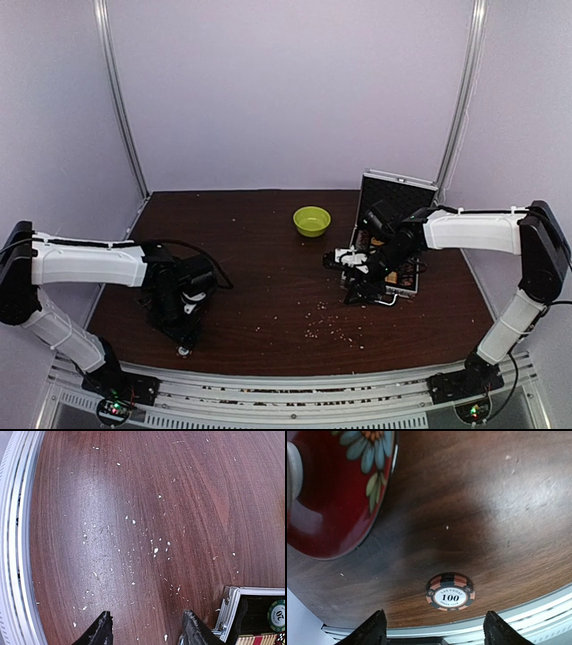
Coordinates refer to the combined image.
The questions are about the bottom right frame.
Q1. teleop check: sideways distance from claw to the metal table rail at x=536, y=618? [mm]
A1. 126 millimetres right, roughly.

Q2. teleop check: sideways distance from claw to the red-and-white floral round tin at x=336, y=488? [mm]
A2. 63 millimetres left, roughly.

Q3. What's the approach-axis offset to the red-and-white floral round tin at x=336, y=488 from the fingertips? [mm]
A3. Something like 21 millimetres.

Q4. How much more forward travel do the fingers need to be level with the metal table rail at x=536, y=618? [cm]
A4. 2.6 centimetres forward.

